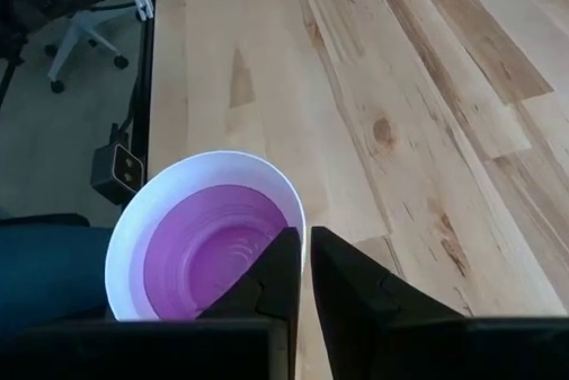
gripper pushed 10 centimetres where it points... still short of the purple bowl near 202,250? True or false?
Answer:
True
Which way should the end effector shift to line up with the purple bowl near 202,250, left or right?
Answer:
Left
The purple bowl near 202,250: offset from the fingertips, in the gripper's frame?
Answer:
Left by 7.5 centimetres, down by 12.1 centimetres, forward by 19.3 centimetres
